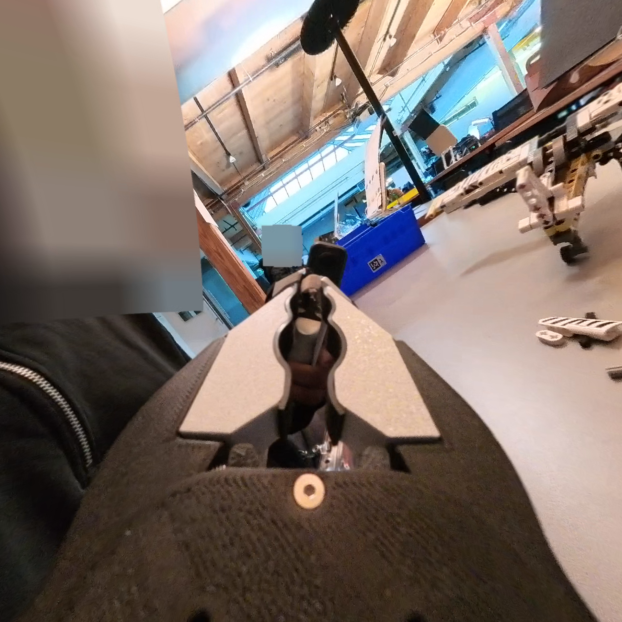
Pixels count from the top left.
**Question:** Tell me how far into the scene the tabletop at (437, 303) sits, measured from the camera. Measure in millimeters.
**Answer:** approximately 319 mm

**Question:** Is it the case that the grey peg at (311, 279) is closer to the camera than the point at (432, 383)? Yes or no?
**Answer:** no

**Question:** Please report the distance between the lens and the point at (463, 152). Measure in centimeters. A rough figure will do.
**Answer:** approximately 258 cm

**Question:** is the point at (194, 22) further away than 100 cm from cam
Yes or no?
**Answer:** yes

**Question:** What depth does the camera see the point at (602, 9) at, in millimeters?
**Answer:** approximately 340 mm

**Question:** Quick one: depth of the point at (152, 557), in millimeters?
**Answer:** approximately 42 mm

